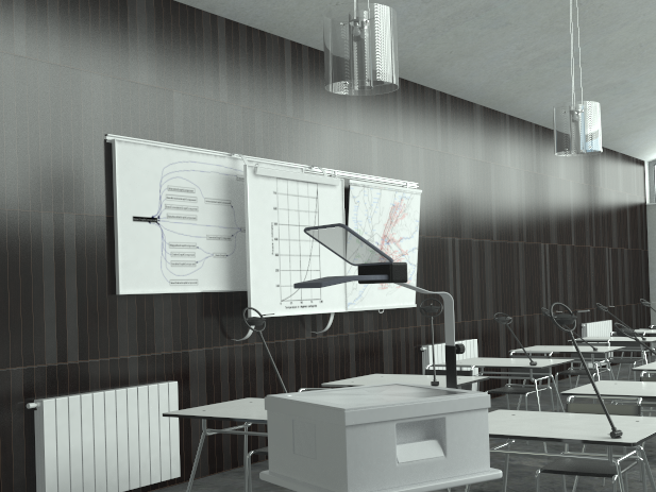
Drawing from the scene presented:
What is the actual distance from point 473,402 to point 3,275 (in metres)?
3.25

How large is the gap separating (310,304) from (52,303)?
7.20 ft

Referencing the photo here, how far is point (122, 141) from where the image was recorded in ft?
19.8

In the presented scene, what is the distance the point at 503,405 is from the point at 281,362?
3335mm

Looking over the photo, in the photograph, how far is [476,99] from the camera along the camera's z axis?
33.3 feet

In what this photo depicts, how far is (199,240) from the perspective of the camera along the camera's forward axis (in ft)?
21.4

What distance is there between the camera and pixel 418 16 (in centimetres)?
777

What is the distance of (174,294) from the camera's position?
6373 mm

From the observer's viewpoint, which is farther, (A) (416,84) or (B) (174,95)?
(A) (416,84)

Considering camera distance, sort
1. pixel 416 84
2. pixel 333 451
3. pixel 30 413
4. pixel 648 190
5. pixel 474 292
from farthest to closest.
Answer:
pixel 648 190
pixel 474 292
pixel 416 84
pixel 30 413
pixel 333 451

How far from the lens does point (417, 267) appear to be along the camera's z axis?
9.01 meters

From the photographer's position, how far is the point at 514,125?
36.3ft

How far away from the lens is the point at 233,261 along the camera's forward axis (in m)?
6.81

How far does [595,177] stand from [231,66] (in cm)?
782

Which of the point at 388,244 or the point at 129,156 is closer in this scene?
the point at 129,156

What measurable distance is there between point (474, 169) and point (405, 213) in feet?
6.10

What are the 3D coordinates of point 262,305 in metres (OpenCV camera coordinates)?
(-0.46, 0.42, 6.75)

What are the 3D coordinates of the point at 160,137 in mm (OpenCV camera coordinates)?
(-1100, -713, 6358)

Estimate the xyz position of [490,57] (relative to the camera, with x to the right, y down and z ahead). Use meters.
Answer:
(1.57, -1.82, 9.06)

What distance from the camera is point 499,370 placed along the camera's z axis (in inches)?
409

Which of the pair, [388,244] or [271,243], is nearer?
[271,243]

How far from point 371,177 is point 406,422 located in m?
5.69

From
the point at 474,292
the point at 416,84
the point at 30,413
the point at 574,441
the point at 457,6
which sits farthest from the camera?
the point at 474,292
